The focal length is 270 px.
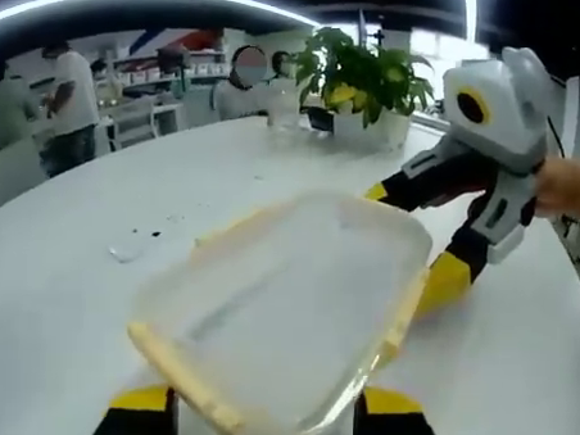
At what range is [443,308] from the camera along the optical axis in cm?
19.8

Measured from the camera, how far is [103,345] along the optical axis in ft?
0.481

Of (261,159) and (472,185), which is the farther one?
(261,159)

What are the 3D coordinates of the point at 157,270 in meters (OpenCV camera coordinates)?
(-0.123, 0.046, 0.227)

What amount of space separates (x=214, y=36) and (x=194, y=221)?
22.288 ft

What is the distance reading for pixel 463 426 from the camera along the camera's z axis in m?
0.105

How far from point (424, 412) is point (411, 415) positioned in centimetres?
8.2

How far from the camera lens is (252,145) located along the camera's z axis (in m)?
0.651

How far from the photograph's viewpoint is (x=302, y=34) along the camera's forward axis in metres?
5.322

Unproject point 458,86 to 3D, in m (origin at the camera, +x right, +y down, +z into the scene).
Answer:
(0.108, -0.089, 0.134)

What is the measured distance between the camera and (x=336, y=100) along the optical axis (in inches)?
21.21

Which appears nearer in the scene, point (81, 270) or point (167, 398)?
point (167, 398)

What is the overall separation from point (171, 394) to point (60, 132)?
267.6 centimetres

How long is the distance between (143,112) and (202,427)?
3.186 meters

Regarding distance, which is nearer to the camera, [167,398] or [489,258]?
[167,398]

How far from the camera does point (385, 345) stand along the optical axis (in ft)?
0.348

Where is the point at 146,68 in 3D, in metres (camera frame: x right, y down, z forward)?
(-2.986, -3.456, 4.719)

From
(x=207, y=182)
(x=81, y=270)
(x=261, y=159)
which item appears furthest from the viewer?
(x=261, y=159)

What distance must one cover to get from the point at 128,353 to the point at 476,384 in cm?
25.1

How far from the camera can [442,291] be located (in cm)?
13.4

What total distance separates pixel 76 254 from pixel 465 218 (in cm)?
54.1

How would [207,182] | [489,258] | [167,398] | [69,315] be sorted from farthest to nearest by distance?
1. [207,182]
2. [69,315]
3. [489,258]
4. [167,398]

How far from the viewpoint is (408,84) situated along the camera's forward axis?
1.809 ft
